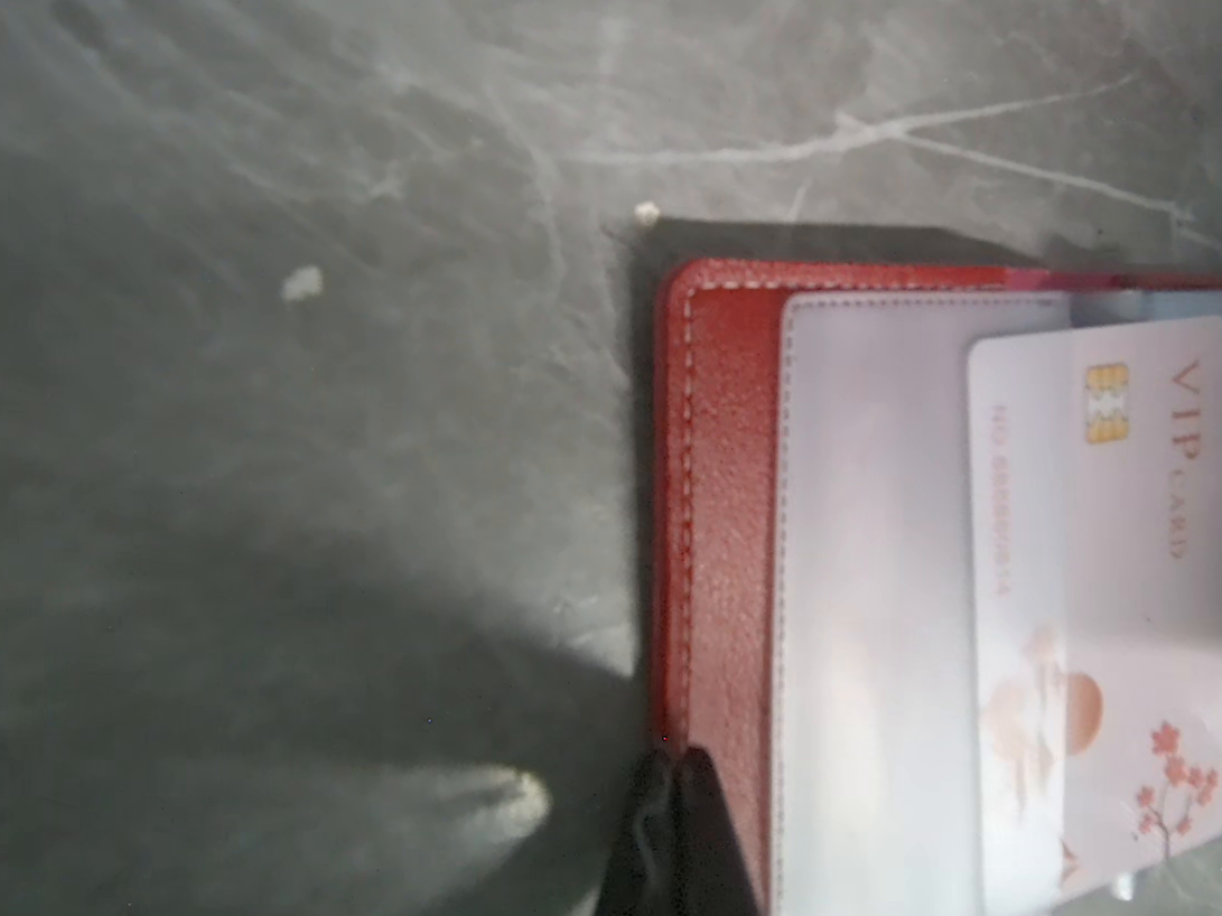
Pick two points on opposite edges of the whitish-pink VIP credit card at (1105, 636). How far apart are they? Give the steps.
Physical size ~ 8.8 cm
Opposite edges: (1097, 327), (1112, 883)
Size in the image = sqrt((1112 - 1097)**2 + (883 - 327)**2) = 556 px
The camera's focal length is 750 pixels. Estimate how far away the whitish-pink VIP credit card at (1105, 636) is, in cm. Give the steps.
Distance from the camera = focal length * physical size / size in the image = 750 * 8.8 / 556 = 11.9 cm
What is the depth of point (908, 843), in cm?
10.8
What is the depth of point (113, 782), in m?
0.067
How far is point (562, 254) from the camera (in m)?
0.086
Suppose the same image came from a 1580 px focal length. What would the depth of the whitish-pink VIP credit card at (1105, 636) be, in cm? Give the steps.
Distance from the camera = focal length * physical size / size in the image = 1580 * 8.8 / 556 = 25.0 cm
